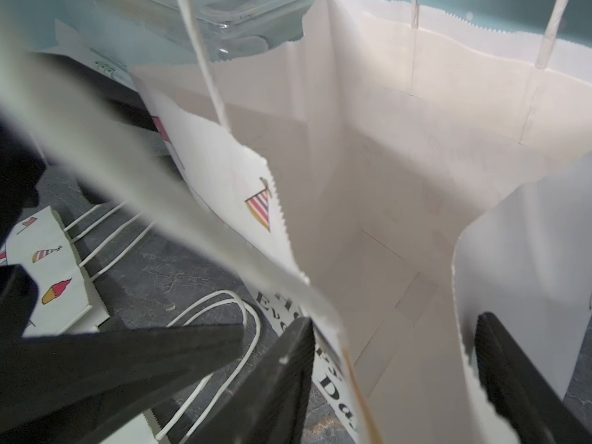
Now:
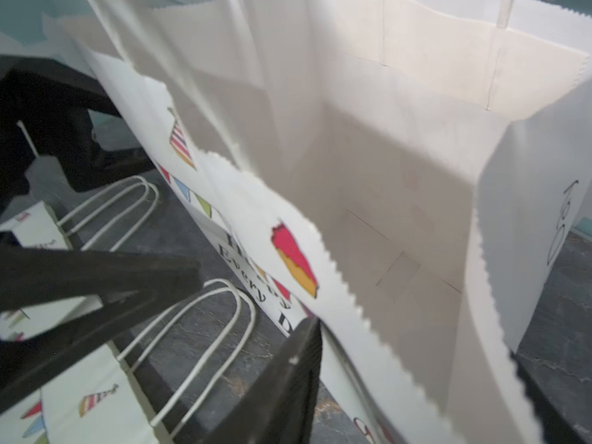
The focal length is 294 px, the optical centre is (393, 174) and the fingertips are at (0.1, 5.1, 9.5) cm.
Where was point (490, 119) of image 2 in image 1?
[522, 152]
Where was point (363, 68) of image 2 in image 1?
[389, 96]
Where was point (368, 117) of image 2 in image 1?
[391, 141]
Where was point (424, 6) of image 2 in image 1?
[458, 43]
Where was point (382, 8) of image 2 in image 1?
[414, 42]
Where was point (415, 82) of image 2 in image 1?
[443, 112]
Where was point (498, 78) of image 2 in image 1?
[533, 115]
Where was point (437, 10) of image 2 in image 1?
[473, 48]
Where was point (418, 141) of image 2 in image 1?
[443, 168]
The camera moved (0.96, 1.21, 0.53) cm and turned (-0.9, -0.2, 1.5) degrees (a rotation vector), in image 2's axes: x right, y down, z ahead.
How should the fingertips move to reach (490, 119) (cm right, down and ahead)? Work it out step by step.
Same point in image 1: (522, 152)
Lens distortion: small, but non-square pixels can throw off triangulation
Estimated depth ≈ 17.2 cm
Right of the camera ≈ 5.7 cm
Down from the camera ≈ -3.0 cm
Offset = (right, down, depth) − fingertips = (5.7, -3.0, 17.2) − (0.1, 5.1, 9.5) = (5.6, -8.1, 7.7) cm
Between the fingers? no
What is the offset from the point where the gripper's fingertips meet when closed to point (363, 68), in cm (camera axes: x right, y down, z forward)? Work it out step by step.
Same point in image 1: (389, 96)
Lens distortion: small, but non-square pixels can throw off triangulation
Estimated depth ≈ 20.8 cm
Right of the camera ≈ -2.1 cm
Down from the camera ≈ -7.0 cm
Offset = (right, down, depth) − fingertips = (-2.1, -7.0, 20.8) − (0.1, 5.1, 9.5) = (-2.2, -12.1, 11.3) cm
Between the fingers? no
